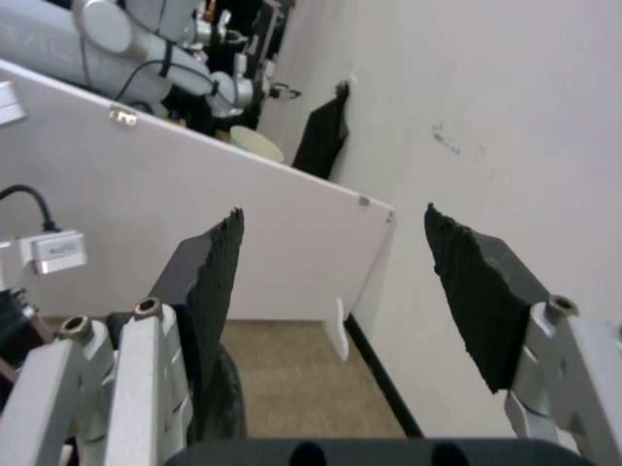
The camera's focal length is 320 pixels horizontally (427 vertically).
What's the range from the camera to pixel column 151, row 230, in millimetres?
763 millimetres
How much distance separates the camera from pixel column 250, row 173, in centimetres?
84.4 centimetres
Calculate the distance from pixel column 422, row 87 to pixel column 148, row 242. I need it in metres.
1.067 metres
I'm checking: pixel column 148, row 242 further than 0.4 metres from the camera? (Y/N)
Y
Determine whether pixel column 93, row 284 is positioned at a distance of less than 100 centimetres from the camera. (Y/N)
Y
